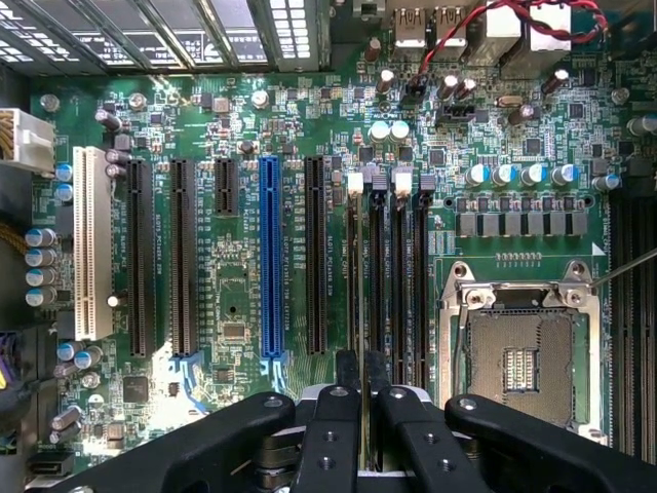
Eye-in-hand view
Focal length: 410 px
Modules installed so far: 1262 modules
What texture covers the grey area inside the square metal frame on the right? It is covered with a fine, dotted grid of tiny contacts.
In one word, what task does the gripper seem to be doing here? Assembly
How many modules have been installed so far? So far, 1262 modules have been installed.
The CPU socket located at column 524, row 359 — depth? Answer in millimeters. 190 millimetres from the camera.
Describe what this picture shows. A black gripper reaches over a green computer motherboard with black, blue and off-white slots, many small components and a square metal-framed socket.
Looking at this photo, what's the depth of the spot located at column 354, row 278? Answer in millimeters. It's about 191 millimetres away.
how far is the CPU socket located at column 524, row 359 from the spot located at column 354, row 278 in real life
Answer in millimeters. Estimated: 89 millimetres.
